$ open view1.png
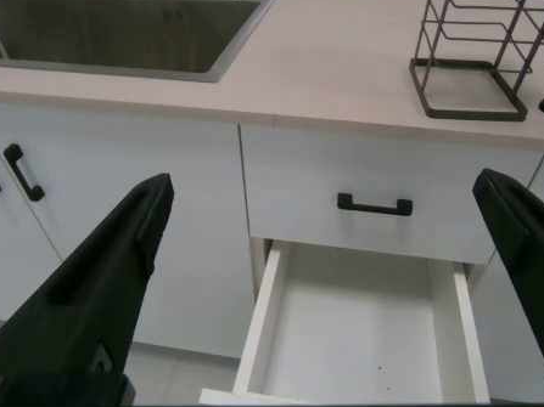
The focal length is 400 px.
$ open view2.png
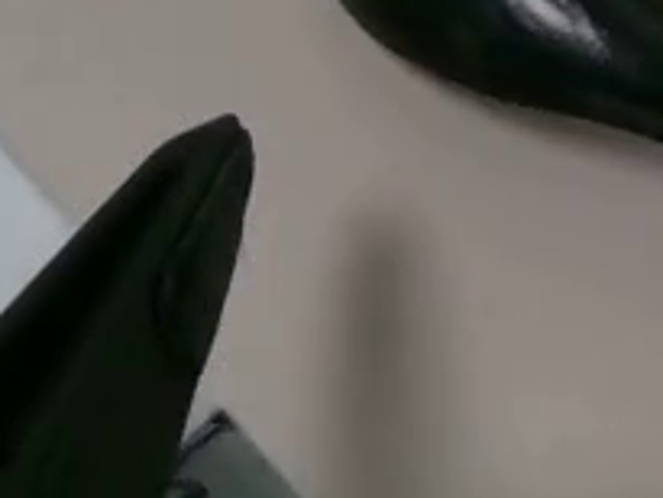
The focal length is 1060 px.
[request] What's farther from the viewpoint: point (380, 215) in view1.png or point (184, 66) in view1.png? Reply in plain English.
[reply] Between point (380, 215) in view1.png and point (184, 66) in view1.png, the one lying at greater depth is point (184, 66) in view1.png.
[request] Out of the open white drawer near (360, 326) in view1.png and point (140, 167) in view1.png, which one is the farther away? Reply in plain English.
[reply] Comparing point (140, 167) in view1.png and the open white drawer near (360, 326) in view1.png, the more distant object is the open white drawer near (360, 326) in view1.png.
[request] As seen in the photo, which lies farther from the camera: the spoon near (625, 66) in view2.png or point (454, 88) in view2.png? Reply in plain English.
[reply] Between the spoon near (625, 66) in view2.png and point (454, 88) in view2.png, the one lying at greater depth is point (454, 88) in view2.png.
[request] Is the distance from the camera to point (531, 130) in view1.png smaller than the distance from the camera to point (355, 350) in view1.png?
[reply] Yep.
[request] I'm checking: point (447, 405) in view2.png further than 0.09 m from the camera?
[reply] Yep.
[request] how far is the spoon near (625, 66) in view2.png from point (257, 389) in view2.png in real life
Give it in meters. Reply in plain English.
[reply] The distance of point (257, 389) in view2.png from the spoon near (625, 66) in view2.png is about 0.076 m.
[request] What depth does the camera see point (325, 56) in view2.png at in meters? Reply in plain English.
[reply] Point (325, 56) in view2.png appears at a camera distance of 0.179 m.
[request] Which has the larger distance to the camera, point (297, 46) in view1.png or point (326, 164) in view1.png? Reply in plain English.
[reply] Between point (297, 46) in view1.png and point (326, 164) in view1.png, the greater distance from the camera belongs to point (297, 46) in view1.png.
